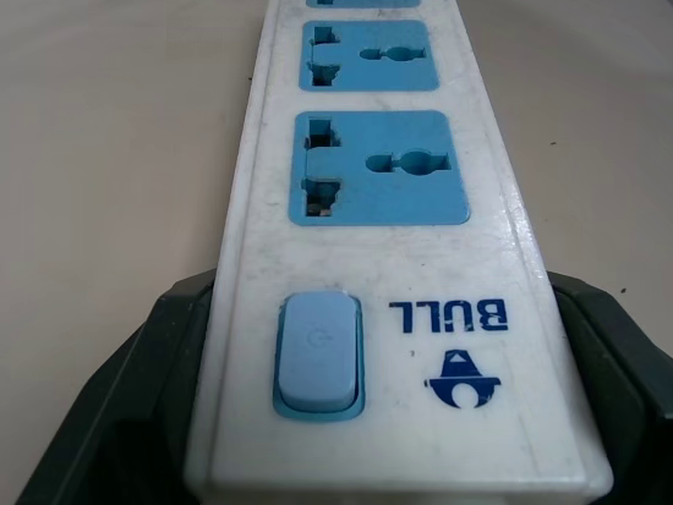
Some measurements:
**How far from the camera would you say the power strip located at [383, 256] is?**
~3.2 in

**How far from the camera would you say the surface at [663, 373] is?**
~2.5 in

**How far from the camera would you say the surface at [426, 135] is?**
~3.9 in

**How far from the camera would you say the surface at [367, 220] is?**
~3.4 in

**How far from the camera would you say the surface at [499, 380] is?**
~2.7 in

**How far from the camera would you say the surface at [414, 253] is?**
~3.2 in

